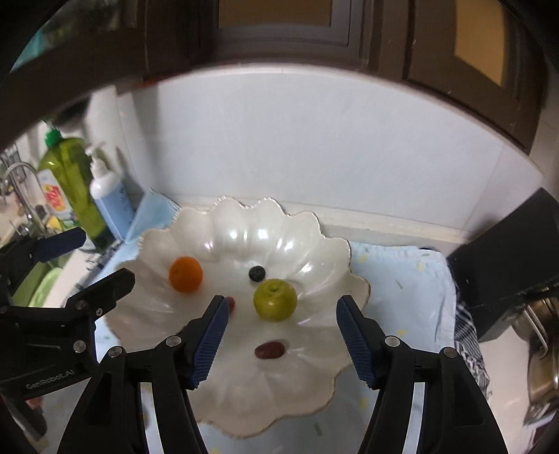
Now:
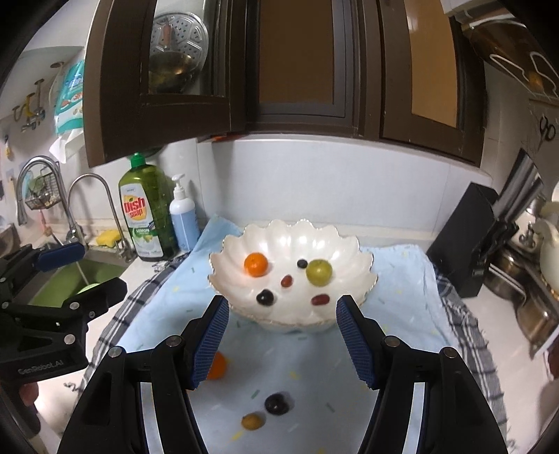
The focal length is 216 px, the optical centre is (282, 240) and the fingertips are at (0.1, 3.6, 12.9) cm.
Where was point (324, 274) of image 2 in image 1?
[279, 309]
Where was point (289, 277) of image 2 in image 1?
[231, 301]
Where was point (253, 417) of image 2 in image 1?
out of view
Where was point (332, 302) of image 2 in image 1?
[289, 356]
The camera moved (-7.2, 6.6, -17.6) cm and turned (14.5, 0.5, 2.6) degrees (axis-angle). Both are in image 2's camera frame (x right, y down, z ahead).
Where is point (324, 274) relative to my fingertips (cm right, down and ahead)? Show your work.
Same point in image 1: (279, 309)
Lens distortion: small
Without the rotation = (279, 309) rotated by (-14.5, -0.5, -2.6) degrees = (281, 376)
Disparity in y = 376 - 274 = 102 px
Pixels from centre = 376 - 240 = 136 px
Depth = (focal length * move down - pixels from centre * move ahead) / disparity = (216 * 6.6 - 136 * (-17.6)) / 102 = (1425.6 - (-2393.6)) / 102 = 3819.2 / 102 = 37.4 cm
Right of the camera = (x - centre x) * depth / focal length = (324 - 282) * 37.4 / 216 = 7.3 cm
Down from the camera = (y - centre y) * depth / focal length = (274 - 240) * 37.4 / 216 = 5.9 cm
Offset = (right, down, depth) - fingertips = (7.3, 5.9, 37.4) - (0.1, 3.6, 12.9) = (7.2, 2.3, 24.5) cm
Would the fingertips close on that exact spot? no
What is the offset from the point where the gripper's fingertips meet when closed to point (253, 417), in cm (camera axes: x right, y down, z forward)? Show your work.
Same point in image 1: out of view, so can't triangulate
Depth: about 17.9 cm
Right of the camera: about -3.2 cm
Down from the camera: about 19.9 cm
Offset = (right, down, depth) - fingertips = (-3.2, 19.9, 17.9) - (0.1, 3.6, 12.9) = (-3.3, 16.3, 5.0) cm
Would the fingertips close on that exact spot? no
